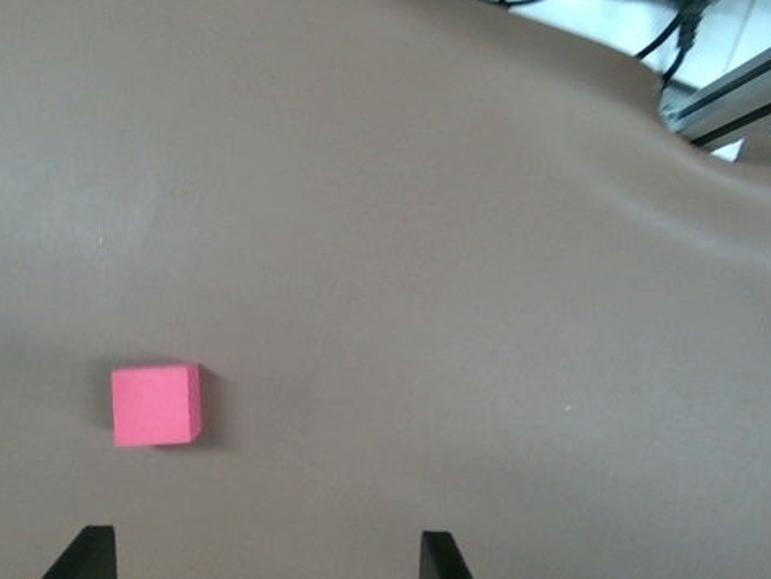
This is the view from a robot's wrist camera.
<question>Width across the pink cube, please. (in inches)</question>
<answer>around 2.6 inches</answer>
